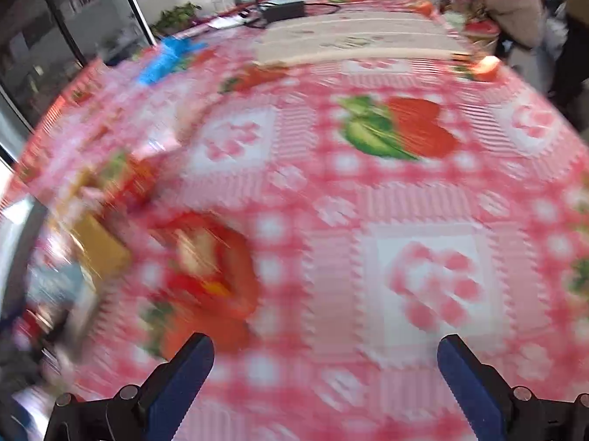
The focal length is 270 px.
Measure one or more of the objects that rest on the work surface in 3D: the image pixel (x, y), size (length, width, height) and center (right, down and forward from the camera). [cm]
- red snack packet: [215, 271]; [8.0, 6.1, 1.7]; [-5.7, 1.9, 14.4] cm

